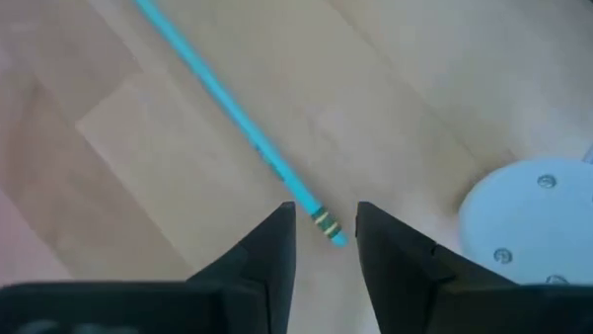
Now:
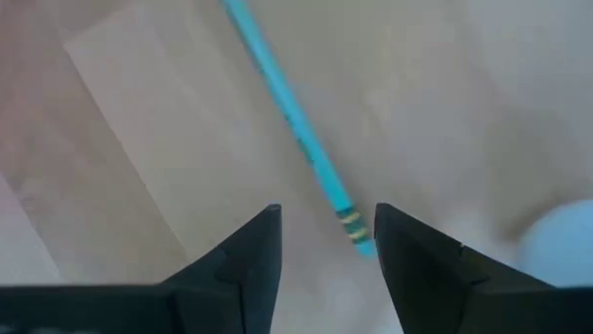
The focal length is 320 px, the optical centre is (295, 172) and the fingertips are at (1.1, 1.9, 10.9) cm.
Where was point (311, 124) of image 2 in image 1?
[275, 146]
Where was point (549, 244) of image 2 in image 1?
[484, 211]
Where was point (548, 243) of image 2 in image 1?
[483, 211]
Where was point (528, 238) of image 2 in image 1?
[465, 209]
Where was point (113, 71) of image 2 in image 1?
[117, 137]
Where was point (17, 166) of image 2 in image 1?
[51, 227]
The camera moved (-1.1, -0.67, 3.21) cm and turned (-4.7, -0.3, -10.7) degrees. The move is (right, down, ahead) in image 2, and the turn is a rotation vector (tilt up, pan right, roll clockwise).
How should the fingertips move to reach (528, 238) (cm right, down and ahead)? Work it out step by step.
Same point in image 1: (465, 209)
Lens distortion: small
With the camera's turn undone = (465, 209) rotated by (4.7, 0.3, 10.7) degrees = (458, 214)
Disparity in x = 458 - 528 = -70 px
Pixels from centre = 458 - 295 = 163 px
Depth = (focal length * move right - pixels from centre * move ahead) / disparity = (320 * (-1.1) - 163 * 3.21) / (-70) = (-352 - 523.23) / (-70) = -875.23 / (-70) = 12.5 cm
Right of the camera = (x - centre x) * depth / focal length = (528 - 295) * 12.5 / 320 = 9.1 cm
Down from the camera = (y - centre y) * depth / focal length = (238 - 172) * 12.5 / 320 = 2.6 cm
Offset = (right, down, depth) - fingertips = (9.1, 2.6, 12.5) - (1.1, 1.9, 10.9) = (8.0, 0.7, 1.6) cm
Is that point where the fingertips would close? no
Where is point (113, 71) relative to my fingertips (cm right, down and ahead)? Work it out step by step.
Same point in image 1: (117, 137)
Lens distortion: small
With the camera's turn undone = (117, 137) rotated by (4.7, 0.3, 10.7) degrees = (128, 77)
Disparity in x = 128 - 113 = 15 px
Pixels from centre = 128 - 295 = -167 px
Depth = (focal length * move right - pixels from centre * move ahead) / disparity = (320 * (-1.1) - (-167) * 3.21) / 15 = (-352 - (-536.07)) / 15 = 184.07 / 15 = 12.3 cm
Right of the camera = (x - centre x) * depth / focal length = (113 - 295) * 12.3 / 320 = -7.0 cm
Down from the camera = (y - centre y) * depth / focal length = (71 - 172) * 12.3 / 320 = -3.9 cm
Offset = (right, down, depth) - fingertips = (-7.0, -3.9, 12.3) - (1.1, 1.9, 10.9) = (-8.1, -5.8, 1.4) cm
Is that point where the fingertips would close? no
